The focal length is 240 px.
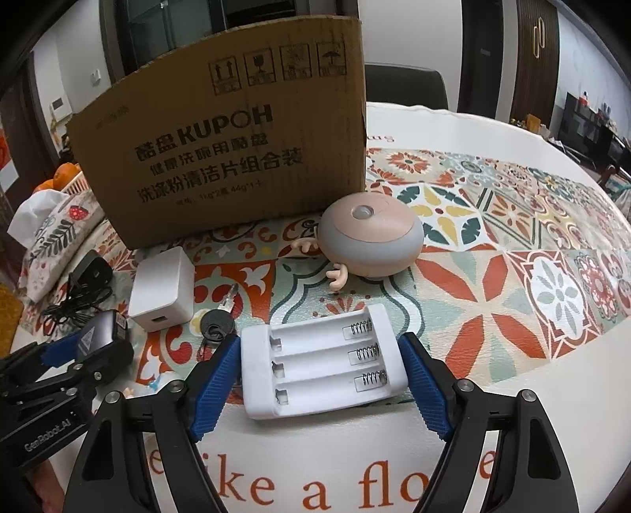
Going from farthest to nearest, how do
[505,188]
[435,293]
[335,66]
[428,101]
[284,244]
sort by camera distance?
[428,101]
[505,188]
[284,244]
[435,293]
[335,66]

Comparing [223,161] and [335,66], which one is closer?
[335,66]

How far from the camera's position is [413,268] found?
15.5 centimetres

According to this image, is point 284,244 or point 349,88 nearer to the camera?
point 349,88

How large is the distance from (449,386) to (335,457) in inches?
2.51

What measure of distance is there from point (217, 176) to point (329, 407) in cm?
15.8

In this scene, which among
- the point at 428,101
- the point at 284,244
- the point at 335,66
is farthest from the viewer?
the point at 428,101

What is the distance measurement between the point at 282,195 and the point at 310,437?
15.8 cm

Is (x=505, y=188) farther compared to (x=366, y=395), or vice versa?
(x=505, y=188)

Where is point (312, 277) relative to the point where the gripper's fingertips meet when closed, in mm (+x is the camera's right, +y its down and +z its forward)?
(-5, -33, 28)

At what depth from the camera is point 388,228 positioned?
0.14m

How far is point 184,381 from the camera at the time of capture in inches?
2.80

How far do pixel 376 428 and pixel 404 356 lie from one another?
3.9cm

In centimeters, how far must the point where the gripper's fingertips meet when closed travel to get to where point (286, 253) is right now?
7.0

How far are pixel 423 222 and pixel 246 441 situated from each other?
0.640 feet

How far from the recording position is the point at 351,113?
0.13 metres

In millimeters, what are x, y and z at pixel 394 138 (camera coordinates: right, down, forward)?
(111, -196, 307)

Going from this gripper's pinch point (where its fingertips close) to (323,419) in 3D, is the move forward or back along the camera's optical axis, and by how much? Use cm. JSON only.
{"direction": "back", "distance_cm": 2.7}

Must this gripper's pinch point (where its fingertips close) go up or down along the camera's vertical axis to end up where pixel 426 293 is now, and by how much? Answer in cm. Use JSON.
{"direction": "up", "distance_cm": 2.3}

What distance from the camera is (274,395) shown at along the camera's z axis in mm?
93

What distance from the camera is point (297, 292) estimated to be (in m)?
0.15

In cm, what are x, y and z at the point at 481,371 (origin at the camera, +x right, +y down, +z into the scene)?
(9.0, 5.6, 10.5)

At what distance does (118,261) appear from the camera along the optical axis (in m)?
0.19

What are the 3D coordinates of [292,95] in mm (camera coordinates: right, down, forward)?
(-16, -105, 116)

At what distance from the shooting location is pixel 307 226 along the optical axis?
189 millimetres

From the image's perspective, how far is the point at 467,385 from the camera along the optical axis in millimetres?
67

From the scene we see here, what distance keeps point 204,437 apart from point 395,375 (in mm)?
103
